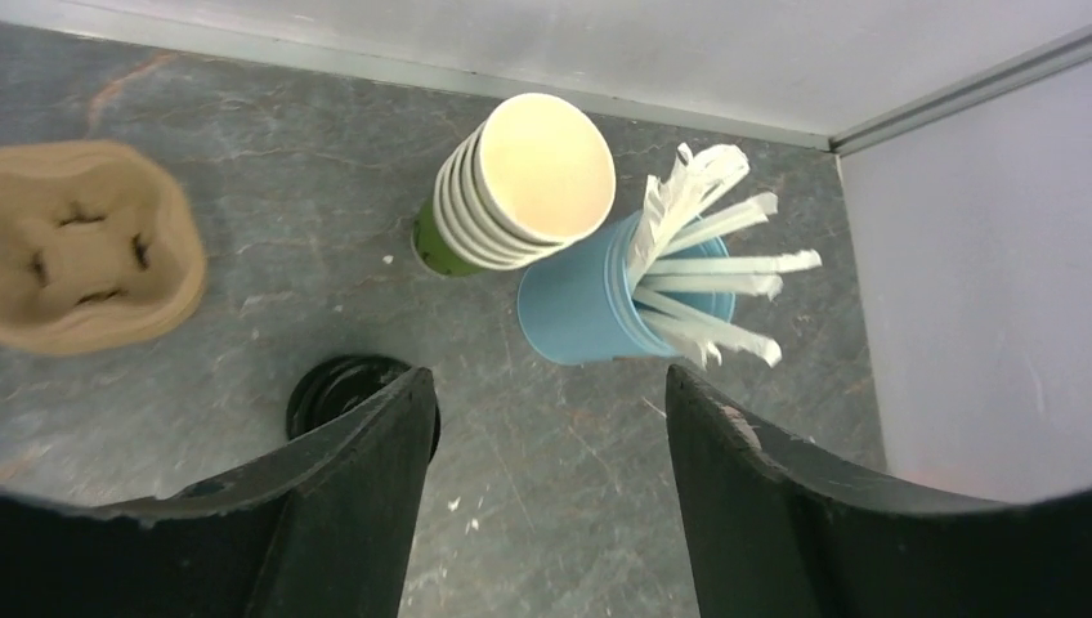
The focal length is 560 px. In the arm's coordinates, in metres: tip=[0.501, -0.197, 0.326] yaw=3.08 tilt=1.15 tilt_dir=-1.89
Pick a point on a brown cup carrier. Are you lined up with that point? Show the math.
Brown cup carrier: pixel (101, 243)
Where the gripper would land if lowered straight down: (349, 409)
Error right in the picture ≈ -0.153 m
Error up in the picture ≈ 0.094 m
Picture right, in the arm's axes = (cos(yaw), sin(yaw)) = (cos(3.08), sin(3.08)) = (-0.998, 0.062)
Picture up, in the arm's axes = (-sin(yaw), cos(yaw)) = (-0.062, -0.998)
Move = error right * picture right + error up * picture up = -0.153 * (-0.998, 0.062) + 0.094 * (-0.062, -0.998) = (0.147, -0.103) m
New position = tip + move = (0.501, -0.197) + (0.147, -0.103) = (0.648, -0.300) m
Distance to move = sqrt(0.147^2 + (-0.103)^2) = 0.179 m
Lined up (within 0.02 m)? 0.179 >= 0.02, so no
